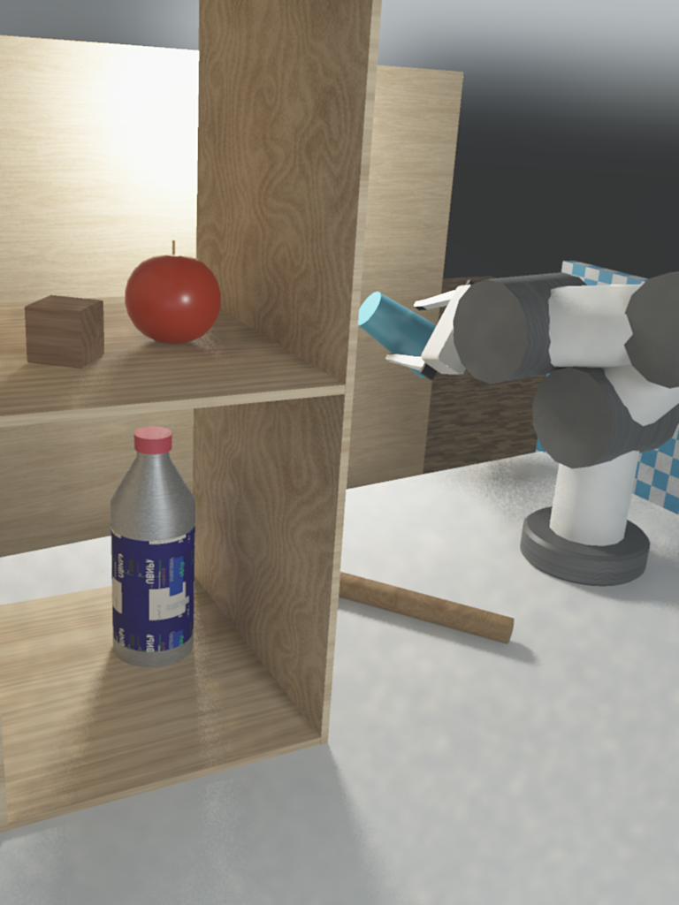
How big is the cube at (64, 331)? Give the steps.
True span: about 5.2 cm
Edge pixels: (26, 331), (103, 331)
Span in pixels = 103 - 26 = 77 px
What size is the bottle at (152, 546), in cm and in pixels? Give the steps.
True span: about 20.3 cm
Edge pixels: (152, 427), (152, 666)
Span in pixels = 666 - 427 = 239 px
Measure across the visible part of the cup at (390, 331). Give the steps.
True span: about 5.5 cm
Edge pixels: (382, 346), (404, 307)
Span in pixels = sqrt((404 - 382)^2 + (346 - 307)^2) = 45 px
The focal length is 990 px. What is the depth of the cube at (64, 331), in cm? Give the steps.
Distance from the camera = focal length * true span / span in pixels = 990 * 5.2 / 77 = 66.9 cm
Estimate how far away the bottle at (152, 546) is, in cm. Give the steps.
Distance from the camera = focal length * true span / span in pixels = 990 * 20.3 / 239 = 84.1 cm
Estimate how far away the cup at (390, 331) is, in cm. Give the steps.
Distance from the camera = focal length * true span / span in pixels = 990 * 5.5 / 45 = 121.0 cm
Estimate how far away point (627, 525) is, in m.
1.102
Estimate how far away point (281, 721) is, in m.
0.775
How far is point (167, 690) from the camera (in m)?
0.804
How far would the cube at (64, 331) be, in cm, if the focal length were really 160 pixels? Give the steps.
Distance from the camera = focal length * true span / span in pixels = 160 * 5.2 / 77 = 10.8 cm
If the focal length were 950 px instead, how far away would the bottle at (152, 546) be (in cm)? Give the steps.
Distance from the camera = focal length * true span / span in pixels = 950 * 20.3 / 239 = 80.7 cm
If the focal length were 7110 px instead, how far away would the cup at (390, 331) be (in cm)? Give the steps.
Distance from the camera = focal length * true span / span in pixels = 7110 * 5.5 / 45 = 869.0 cm
